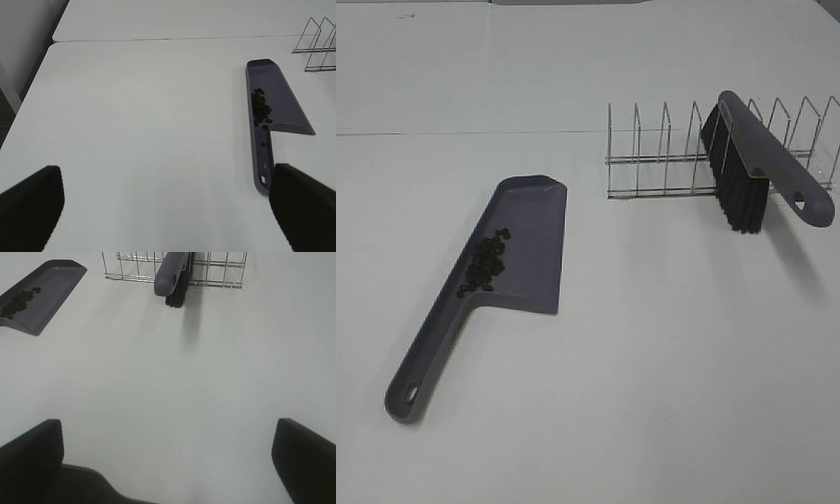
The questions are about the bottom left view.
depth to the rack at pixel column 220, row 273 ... 0.59 metres.
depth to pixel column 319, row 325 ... 0.48 metres.
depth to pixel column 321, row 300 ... 0.53 metres.
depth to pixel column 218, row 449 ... 0.35 metres.
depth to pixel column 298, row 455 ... 0.10 metres.
